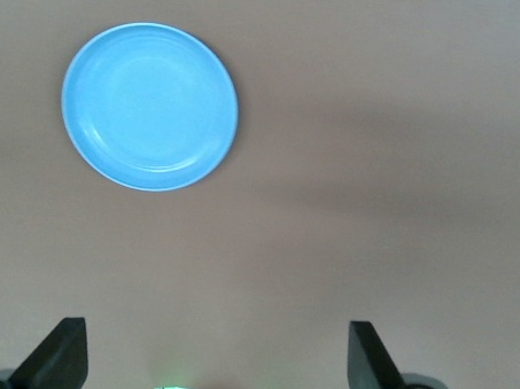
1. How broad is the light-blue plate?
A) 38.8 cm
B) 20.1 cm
B)
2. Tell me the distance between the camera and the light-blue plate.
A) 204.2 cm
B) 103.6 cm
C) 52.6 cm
C)
